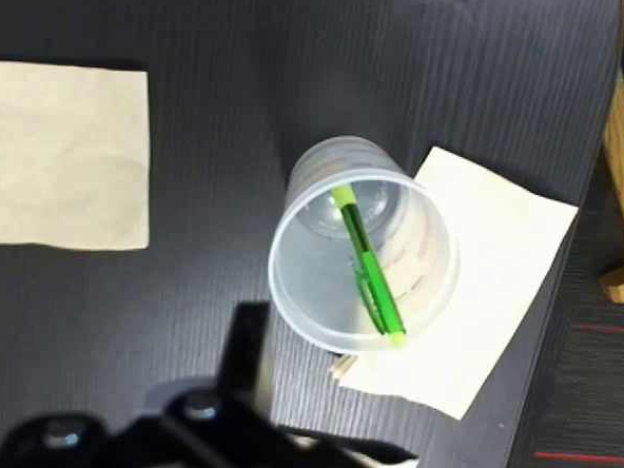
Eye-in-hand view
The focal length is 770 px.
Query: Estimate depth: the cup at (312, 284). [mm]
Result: 424 mm.
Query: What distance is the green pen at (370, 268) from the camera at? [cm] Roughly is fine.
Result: 39 cm.
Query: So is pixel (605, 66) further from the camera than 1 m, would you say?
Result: No.
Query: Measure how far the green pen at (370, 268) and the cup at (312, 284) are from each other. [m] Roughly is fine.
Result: 0.04 m.
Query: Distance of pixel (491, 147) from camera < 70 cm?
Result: Yes.
